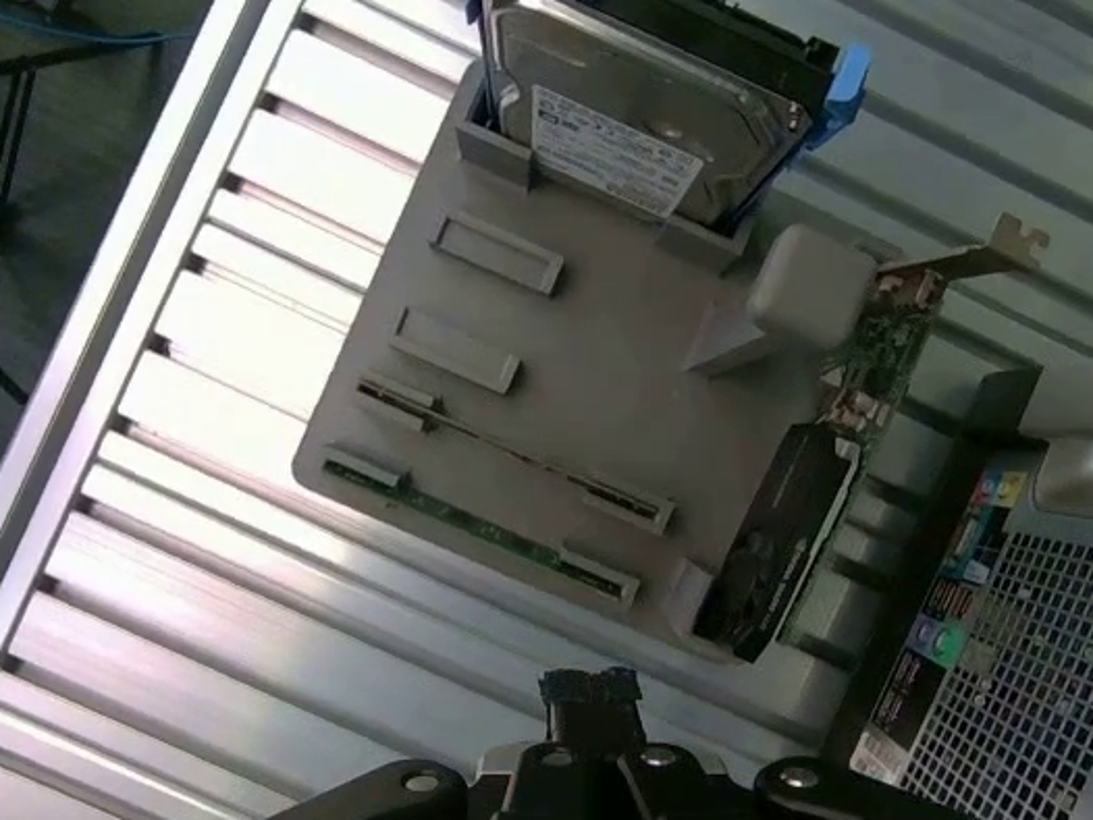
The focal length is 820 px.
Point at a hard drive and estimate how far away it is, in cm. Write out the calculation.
Pixel: (657, 96)
Opposite edges: (481, 15), (795, 153)
Size in pixels = sqrt((795 - 481)**2 + (153 - 15)**2) = 343 px
Real size ~ 10.2 cm
Depth = focal length * real size / size in pixels = 820 * 10.2 / 343 = 24.4 cm
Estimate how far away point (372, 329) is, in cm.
36.0
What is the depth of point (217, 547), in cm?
36.9
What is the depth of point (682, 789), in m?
0.10
